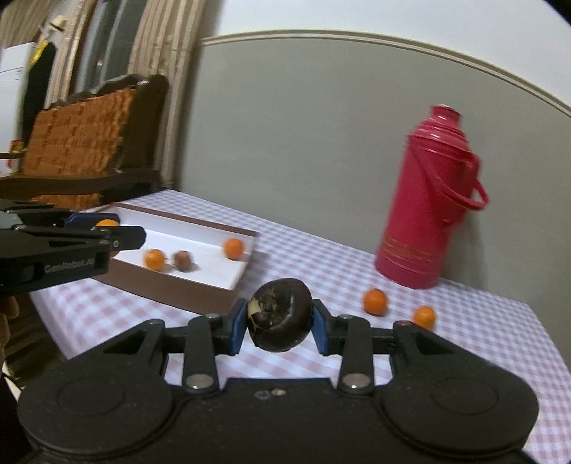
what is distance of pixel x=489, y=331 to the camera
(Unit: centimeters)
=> The depth is 35.3 centimeters.
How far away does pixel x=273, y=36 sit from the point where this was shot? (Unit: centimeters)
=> Around 61.4 centimeters.
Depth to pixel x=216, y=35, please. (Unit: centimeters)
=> Approximately 71.5 centimeters.
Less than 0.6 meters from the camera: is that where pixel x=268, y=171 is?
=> No.
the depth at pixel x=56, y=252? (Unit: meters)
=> The depth is 0.094 meters.
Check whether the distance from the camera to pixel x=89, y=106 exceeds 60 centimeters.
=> Yes.
